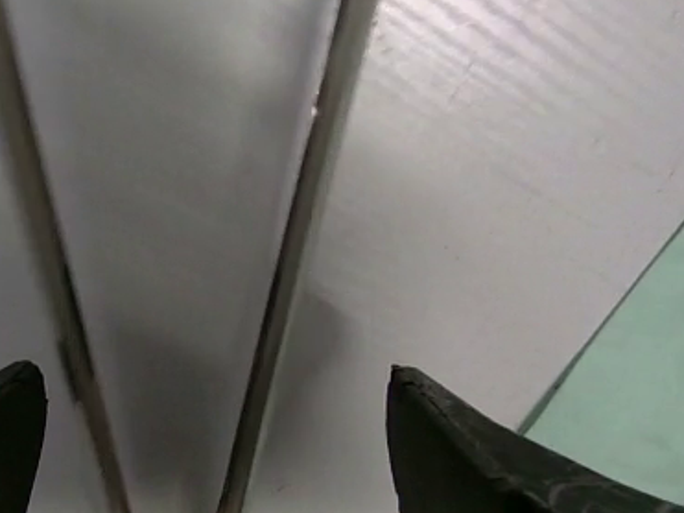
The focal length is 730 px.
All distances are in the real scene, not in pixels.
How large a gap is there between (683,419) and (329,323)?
101 mm

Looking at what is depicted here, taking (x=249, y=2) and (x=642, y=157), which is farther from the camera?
(x=642, y=157)

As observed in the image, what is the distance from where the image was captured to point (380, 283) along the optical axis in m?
0.17

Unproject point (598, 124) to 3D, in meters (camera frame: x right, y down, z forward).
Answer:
(0.055, -0.028, 0.168)

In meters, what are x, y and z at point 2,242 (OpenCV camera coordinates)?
(-0.074, -0.003, 0.150)

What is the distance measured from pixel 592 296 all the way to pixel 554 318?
0.01 metres

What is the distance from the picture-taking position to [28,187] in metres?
0.15

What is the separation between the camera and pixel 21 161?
145mm

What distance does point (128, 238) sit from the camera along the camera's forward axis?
0.15m

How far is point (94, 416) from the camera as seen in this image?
0.17 meters

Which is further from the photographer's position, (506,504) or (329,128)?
(329,128)

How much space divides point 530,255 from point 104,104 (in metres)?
0.10

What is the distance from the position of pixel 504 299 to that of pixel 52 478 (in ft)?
0.39

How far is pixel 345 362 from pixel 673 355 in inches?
3.30

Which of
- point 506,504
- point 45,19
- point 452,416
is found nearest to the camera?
point 506,504

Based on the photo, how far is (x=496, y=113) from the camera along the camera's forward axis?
162 millimetres

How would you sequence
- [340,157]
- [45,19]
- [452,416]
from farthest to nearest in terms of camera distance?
[340,157]
[45,19]
[452,416]

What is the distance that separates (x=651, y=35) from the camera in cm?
16.3

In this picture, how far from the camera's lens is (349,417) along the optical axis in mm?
182

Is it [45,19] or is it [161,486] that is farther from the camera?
[161,486]

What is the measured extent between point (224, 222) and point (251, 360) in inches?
1.39

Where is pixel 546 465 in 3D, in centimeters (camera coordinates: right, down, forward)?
(2.6, 2.6, 9.4)

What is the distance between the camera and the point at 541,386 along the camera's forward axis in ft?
0.62
